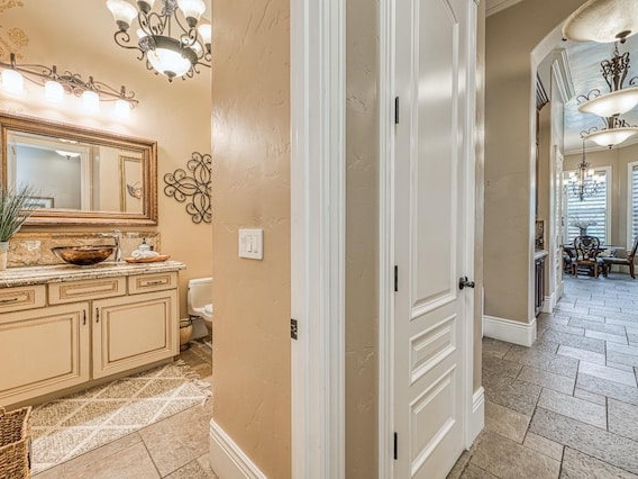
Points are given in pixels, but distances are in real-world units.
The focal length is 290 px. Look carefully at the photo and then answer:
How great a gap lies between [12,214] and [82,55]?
1.52m

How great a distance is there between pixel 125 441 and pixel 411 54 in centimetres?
249

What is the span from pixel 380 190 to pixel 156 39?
1853mm

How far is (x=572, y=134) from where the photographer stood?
7.15 m

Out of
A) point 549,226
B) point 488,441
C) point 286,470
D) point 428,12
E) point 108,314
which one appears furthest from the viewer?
point 549,226

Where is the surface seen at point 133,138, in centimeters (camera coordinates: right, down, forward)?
(-181, -97, 278)

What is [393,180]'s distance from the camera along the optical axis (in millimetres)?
1071

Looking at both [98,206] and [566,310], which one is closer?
[98,206]

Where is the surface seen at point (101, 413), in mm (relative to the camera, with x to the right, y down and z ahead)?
(-1483, 1183, 1938)

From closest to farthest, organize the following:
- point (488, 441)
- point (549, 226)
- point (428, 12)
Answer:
point (428, 12)
point (488, 441)
point (549, 226)

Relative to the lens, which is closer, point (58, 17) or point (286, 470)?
point (286, 470)

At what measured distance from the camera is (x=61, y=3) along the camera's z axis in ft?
7.78

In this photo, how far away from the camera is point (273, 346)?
1108mm

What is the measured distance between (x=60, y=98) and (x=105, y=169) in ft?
2.04

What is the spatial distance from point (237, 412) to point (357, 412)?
2.11 feet

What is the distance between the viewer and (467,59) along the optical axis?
1596mm

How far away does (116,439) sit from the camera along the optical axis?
67.1 inches

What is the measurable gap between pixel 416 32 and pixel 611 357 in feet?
11.4

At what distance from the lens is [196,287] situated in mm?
3116

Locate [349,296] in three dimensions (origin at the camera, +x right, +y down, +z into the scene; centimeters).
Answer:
(10, 18, 95)

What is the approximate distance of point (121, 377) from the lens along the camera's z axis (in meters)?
2.39

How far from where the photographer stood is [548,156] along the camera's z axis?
13.4 feet

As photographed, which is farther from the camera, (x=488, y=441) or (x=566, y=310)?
(x=566, y=310)
